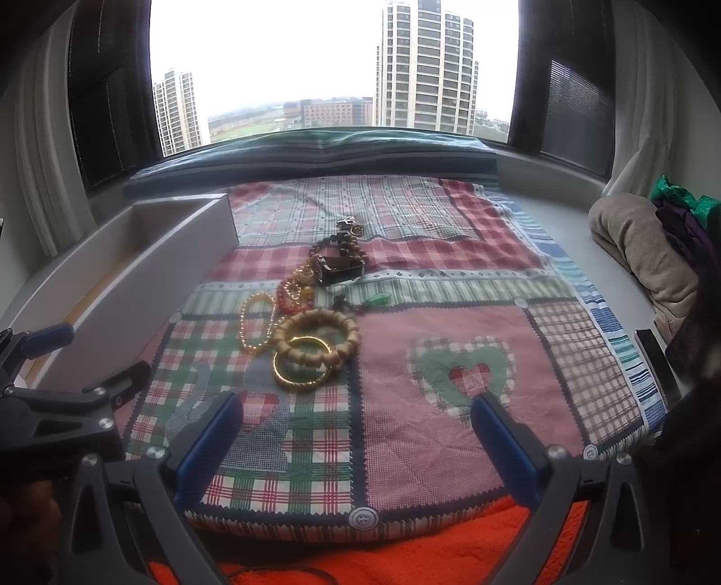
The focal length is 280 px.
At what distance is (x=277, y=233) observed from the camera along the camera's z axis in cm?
48.4

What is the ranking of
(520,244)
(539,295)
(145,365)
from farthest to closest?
(520,244) > (539,295) > (145,365)

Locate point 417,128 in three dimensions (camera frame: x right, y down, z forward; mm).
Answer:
(199, -590, 741)

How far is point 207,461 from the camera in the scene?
7.4cm

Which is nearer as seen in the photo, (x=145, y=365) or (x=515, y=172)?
(x=145, y=365)

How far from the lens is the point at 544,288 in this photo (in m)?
0.374

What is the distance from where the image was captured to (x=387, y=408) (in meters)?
0.245

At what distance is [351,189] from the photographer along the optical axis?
24.89 inches

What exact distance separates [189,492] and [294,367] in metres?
0.222

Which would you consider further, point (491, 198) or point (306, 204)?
point (491, 198)

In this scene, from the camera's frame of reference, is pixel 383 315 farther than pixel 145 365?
Yes

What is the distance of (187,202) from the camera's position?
0.402 meters

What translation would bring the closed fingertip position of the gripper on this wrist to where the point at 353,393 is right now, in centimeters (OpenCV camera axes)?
(-0.4, 4.2, 12.8)

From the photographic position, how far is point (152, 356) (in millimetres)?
280

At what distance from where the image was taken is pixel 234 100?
63.5 centimetres

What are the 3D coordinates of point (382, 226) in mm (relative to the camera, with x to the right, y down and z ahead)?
(50, -156, 494)

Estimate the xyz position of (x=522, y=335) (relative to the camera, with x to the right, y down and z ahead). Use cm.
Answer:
(21.3, 3.1, 30.8)

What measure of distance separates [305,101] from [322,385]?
84.2cm

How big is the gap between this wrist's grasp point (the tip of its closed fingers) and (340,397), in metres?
0.134

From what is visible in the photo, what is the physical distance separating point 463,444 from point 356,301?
0.213 m

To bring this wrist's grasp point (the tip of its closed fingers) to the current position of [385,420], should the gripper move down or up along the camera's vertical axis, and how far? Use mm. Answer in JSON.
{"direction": "down", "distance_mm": 63}

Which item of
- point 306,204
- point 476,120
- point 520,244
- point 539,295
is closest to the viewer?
point 539,295

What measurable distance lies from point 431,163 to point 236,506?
32.39 inches

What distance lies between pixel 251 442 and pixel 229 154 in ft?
2.427

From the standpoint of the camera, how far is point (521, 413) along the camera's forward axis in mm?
231

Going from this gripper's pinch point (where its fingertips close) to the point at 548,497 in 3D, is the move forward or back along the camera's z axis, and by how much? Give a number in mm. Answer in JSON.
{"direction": "back", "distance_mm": 84}

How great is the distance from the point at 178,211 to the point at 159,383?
0.336 metres
